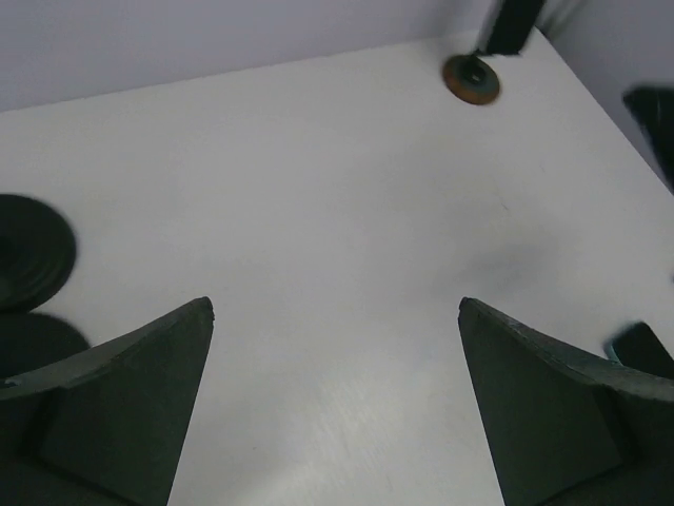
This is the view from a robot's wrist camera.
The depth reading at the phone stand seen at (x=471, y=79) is 22.8 inches.
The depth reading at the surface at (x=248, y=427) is 13.7 inches.
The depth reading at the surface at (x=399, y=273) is 17.3 inches.
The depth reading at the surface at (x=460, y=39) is 24.7 inches.
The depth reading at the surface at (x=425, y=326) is 16.6 inches.
